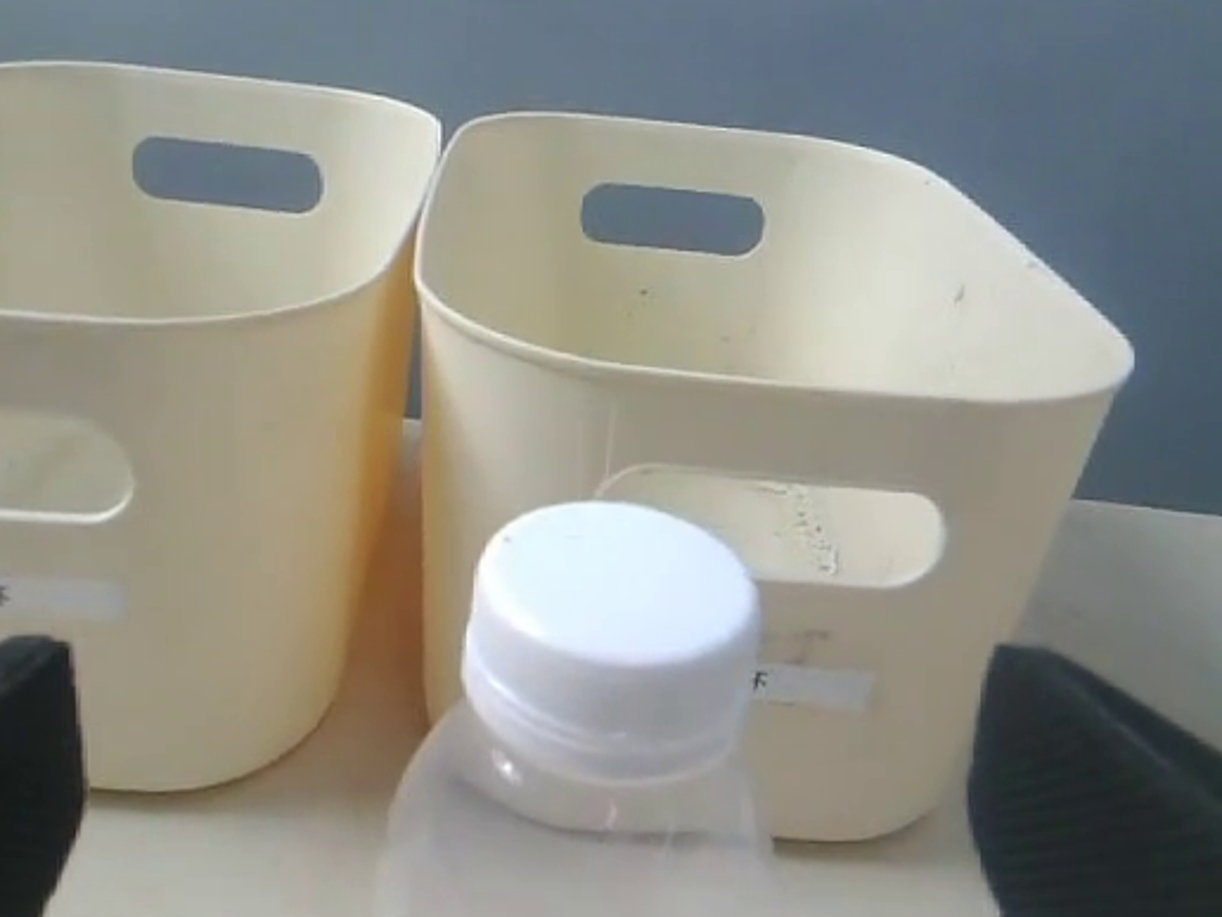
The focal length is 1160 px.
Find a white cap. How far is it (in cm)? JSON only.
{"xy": [616, 614], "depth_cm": 14.8}
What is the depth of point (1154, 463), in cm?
81.2
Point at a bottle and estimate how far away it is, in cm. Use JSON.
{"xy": [579, 861], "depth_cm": 15.3}
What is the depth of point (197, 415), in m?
0.253
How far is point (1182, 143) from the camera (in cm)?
72.5
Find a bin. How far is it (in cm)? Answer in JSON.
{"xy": [948, 375], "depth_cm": 38.1}
